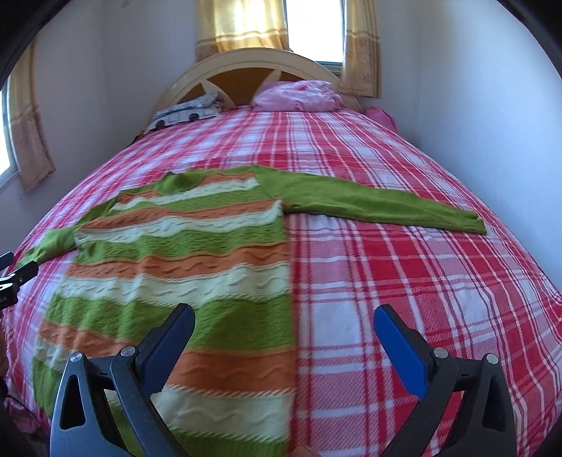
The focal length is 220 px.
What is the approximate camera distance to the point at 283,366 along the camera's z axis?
0.149 meters

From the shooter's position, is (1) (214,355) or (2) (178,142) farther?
(2) (178,142)

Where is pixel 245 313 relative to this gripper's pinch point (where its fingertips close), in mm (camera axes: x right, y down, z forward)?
(-33, 25, 49)

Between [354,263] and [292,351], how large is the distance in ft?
0.410

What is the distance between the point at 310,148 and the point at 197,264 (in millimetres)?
462

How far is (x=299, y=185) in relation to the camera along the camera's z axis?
388 mm

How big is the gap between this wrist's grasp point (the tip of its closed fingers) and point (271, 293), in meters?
0.070

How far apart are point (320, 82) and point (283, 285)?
1.468 meters

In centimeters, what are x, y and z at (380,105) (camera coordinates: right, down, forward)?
(87.9, -122.2, 149.6)

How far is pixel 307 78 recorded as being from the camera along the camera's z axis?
1.331 metres

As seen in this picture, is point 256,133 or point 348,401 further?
point 256,133

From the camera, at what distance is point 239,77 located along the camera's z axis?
4.372 ft

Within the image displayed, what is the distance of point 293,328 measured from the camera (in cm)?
17.3

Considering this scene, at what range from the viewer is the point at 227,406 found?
125 mm

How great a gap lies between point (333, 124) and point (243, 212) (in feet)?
2.487

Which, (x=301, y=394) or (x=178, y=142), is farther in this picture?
(x=178, y=142)

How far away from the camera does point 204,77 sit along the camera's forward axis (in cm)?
130.4

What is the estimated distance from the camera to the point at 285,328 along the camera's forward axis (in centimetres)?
17.3

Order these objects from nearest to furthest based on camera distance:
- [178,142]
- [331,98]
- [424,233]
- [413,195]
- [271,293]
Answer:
[271,293] → [424,233] → [413,195] → [178,142] → [331,98]

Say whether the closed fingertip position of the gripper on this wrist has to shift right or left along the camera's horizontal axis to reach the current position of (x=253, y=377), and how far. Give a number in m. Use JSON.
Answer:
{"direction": "left", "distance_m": 0.024}

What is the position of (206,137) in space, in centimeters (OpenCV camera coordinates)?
(-31.2, -42.8, 77.2)

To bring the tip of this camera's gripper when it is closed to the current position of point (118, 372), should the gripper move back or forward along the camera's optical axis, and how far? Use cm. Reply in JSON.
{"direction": "back", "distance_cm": 8.0}

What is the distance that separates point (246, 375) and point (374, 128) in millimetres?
1028

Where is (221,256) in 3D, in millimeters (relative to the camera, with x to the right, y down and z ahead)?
(-71, 16, 241)

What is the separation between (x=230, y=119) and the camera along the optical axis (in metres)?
1.070

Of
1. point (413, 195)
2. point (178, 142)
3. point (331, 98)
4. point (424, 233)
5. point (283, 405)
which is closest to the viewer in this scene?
point (283, 405)

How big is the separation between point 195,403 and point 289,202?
0.957 ft
